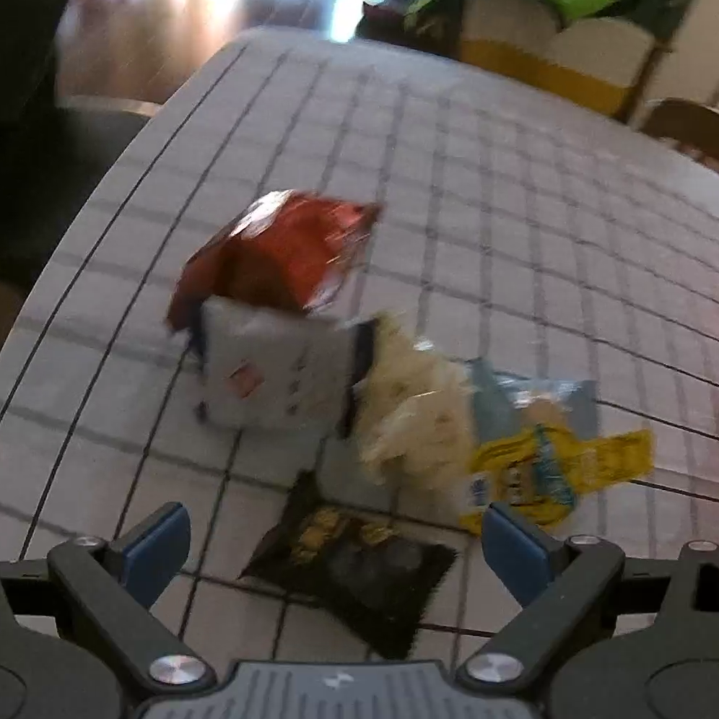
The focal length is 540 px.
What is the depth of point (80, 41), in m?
1.879
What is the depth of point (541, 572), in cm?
9.9
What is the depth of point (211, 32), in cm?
203.9
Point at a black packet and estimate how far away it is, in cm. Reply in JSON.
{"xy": [350, 565], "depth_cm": 19.8}
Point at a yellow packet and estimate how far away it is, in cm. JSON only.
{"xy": [552, 471], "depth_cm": 24.7}
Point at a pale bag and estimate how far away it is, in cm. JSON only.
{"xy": [415, 414], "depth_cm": 21.3}
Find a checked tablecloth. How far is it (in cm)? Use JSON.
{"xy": [487, 204], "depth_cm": 37.5}
